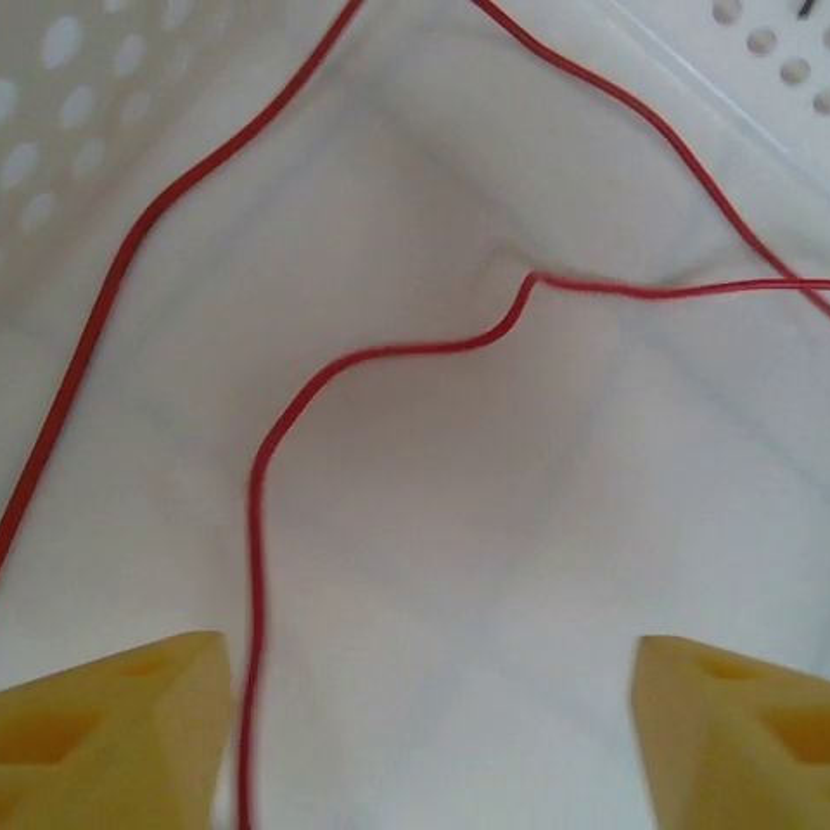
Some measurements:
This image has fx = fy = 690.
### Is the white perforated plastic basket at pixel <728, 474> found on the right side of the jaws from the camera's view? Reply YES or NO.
YES

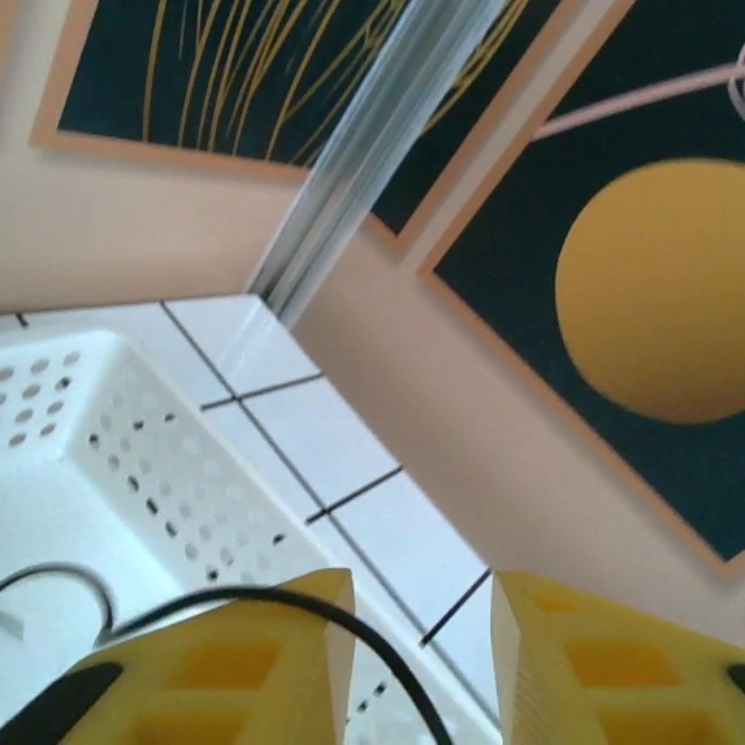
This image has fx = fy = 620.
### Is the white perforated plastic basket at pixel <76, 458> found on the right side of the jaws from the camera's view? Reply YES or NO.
NO

